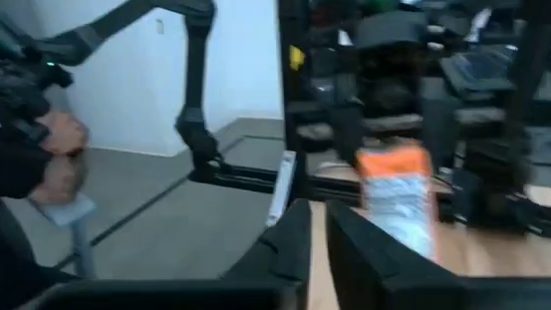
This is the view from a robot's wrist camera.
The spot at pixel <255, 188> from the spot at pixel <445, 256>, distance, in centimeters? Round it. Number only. 40
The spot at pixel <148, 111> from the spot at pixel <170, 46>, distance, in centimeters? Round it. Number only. 61
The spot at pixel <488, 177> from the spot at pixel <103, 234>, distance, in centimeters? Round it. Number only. 209
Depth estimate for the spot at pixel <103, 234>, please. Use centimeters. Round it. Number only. 201
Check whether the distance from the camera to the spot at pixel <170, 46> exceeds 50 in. yes
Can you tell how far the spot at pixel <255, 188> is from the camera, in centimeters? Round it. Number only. 73
